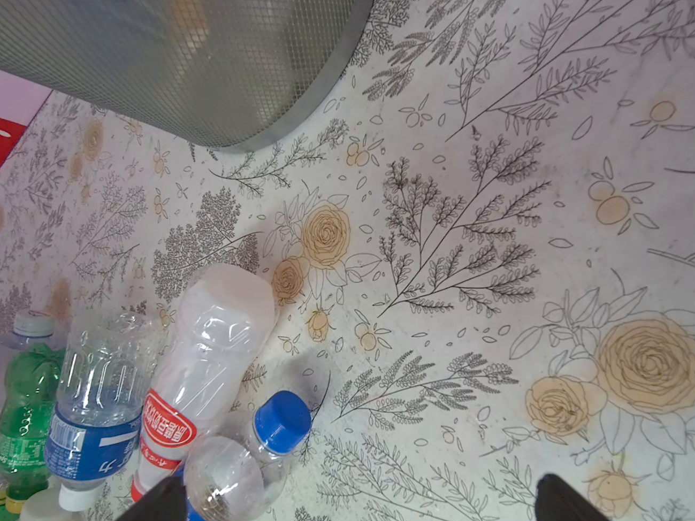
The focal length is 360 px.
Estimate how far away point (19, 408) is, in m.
0.339
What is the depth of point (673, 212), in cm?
15.4
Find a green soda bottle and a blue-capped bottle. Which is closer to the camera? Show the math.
Green soda bottle: at (33, 369), depth ≈ 33.9 cm
Blue-capped bottle: at (237, 462), depth ≈ 21.5 cm
Compare the depths: 21.5 < 33.9
Answer: blue-capped bottle
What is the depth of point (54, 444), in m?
0.282
